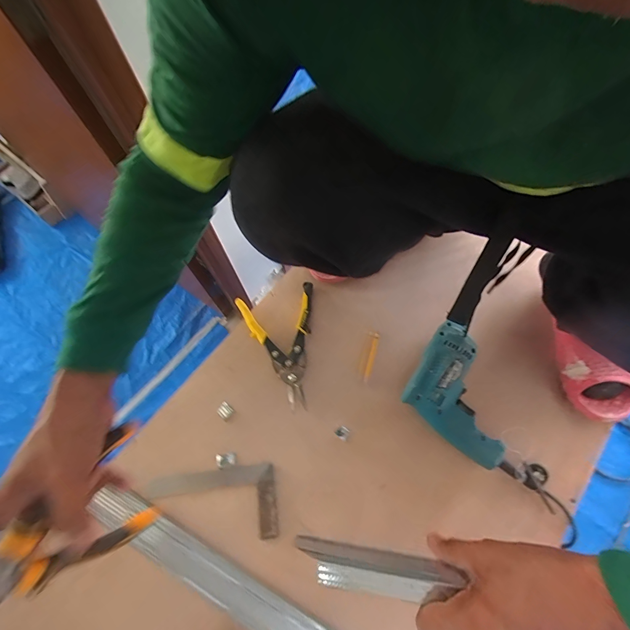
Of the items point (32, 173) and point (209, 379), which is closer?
point (209, 379)

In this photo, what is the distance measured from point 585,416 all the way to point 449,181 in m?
0.457

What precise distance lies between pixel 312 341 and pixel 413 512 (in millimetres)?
310

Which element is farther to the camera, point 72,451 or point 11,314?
point 11,314

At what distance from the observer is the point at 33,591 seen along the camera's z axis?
0.905 ft

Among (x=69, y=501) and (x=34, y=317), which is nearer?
(x=69, y=501)

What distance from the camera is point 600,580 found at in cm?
23.3

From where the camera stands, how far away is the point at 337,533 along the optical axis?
1.626ft

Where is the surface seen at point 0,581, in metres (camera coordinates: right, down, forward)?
(-0.245, 0.207, 0.260)

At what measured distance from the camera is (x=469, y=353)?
0.536m

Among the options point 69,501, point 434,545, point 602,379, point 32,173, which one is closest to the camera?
point 69,501

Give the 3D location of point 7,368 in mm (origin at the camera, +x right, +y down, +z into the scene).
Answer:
(-1260, 218, 1372)

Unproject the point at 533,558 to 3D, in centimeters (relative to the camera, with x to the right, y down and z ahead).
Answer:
(17.4, 19.4, 26.7)

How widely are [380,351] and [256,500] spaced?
315mm

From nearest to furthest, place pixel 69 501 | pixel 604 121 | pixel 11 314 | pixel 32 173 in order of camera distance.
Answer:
pixel 604 121, pixel 69 501, pixel 11 314, pixel 32 173

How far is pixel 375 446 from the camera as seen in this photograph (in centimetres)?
55.0

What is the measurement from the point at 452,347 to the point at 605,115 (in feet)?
1.203

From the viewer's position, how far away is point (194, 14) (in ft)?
0.662

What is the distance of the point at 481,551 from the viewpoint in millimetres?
297

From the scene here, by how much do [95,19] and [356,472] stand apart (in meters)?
0.804

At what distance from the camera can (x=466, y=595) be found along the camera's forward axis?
0.881 ft

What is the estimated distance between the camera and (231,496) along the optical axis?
0.519 metres

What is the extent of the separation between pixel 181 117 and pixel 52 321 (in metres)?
1.466
